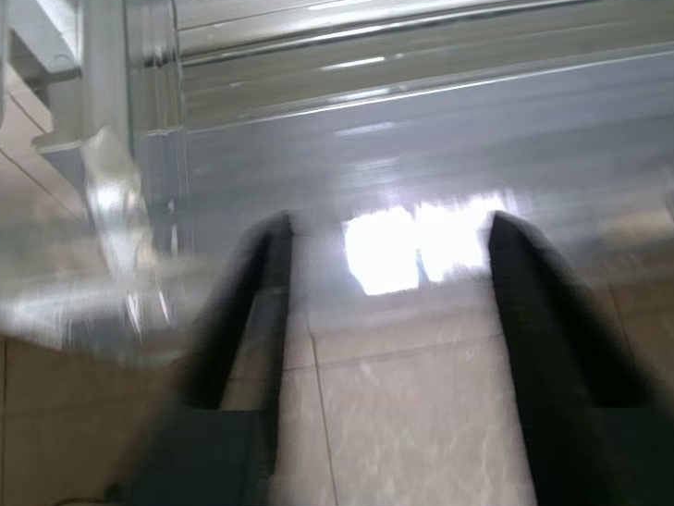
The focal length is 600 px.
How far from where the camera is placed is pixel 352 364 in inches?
46.71

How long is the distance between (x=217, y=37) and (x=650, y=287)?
3.476 ft

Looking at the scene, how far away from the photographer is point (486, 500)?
110.6 cm

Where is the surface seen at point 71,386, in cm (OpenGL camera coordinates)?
(-54.2, -27.0, -121.7)

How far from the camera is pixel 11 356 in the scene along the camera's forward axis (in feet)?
4.079

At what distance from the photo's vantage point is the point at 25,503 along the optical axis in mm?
1155

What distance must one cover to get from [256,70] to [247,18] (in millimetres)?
41

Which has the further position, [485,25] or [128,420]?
[128,420]

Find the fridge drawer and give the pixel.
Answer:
(452,97)

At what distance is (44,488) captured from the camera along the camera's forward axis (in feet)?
3.809

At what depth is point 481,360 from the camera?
1180 millimetres

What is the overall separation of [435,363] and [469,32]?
81.5cm

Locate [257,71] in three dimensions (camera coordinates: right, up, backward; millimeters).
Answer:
(-65, 145, -475)

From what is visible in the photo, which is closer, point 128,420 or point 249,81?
point 249,81

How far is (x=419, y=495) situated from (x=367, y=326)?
331 mm

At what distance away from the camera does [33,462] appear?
3.868 ft

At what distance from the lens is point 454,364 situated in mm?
1181
